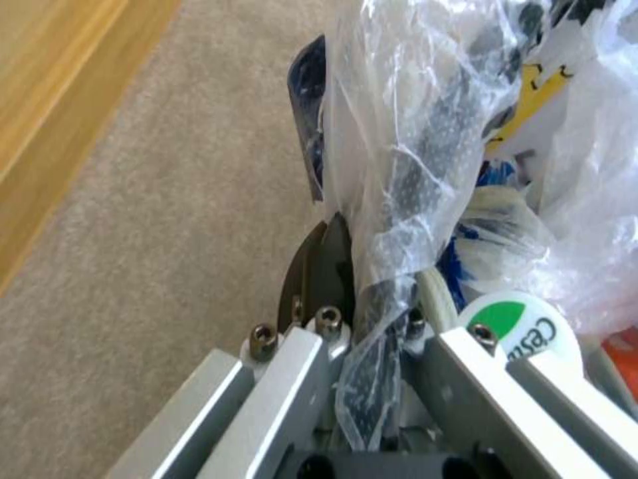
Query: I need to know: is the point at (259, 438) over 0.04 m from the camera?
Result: Yes.
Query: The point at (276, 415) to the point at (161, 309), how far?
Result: 0.379 m.
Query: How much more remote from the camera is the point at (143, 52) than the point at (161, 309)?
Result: 0.068 m.
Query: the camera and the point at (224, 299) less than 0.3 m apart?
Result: No.
